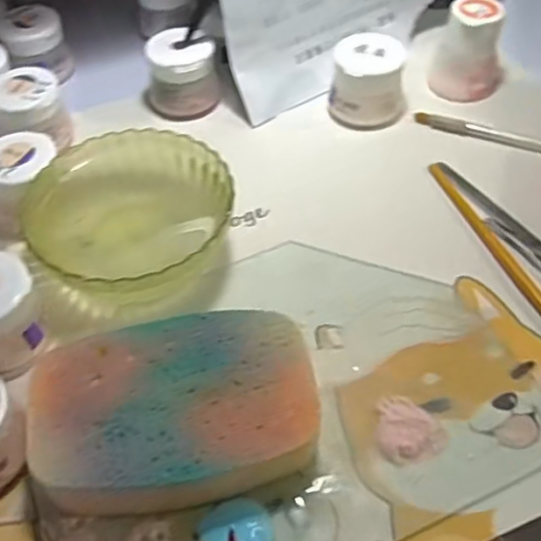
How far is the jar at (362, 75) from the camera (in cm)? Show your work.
Opposite edges: (367, 32), (367, 129)
Actual size ≈ 7.2 cm
Size in pixels = 129 - 32 = 97 px
Focal length ≈ 640 px
Depth = focal length * actual size / size in pixels = 640 * 7.2 / 97 = 47.5 cm
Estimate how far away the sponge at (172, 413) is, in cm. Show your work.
Opposite edges: (26, 452), (318, 391)
Actual size ≈ 14.8 cm
Size in pixels = sqrt((318 - 26)^2 + (452 - 391)^2) = 298 px
Depth = focal length * actual size / size in pixels = 640 * 14.8 / 298 = 31.8 cm
